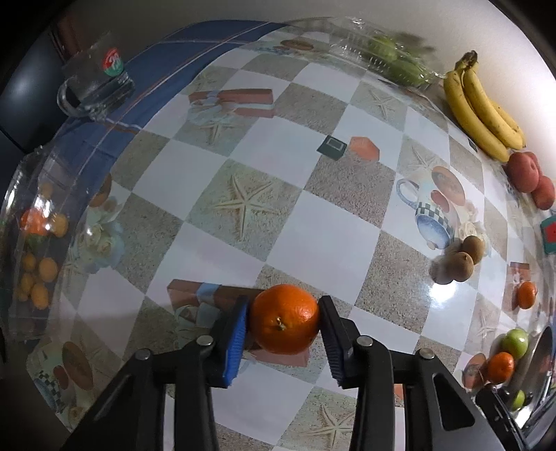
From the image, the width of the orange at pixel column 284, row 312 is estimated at 1.4 inches.
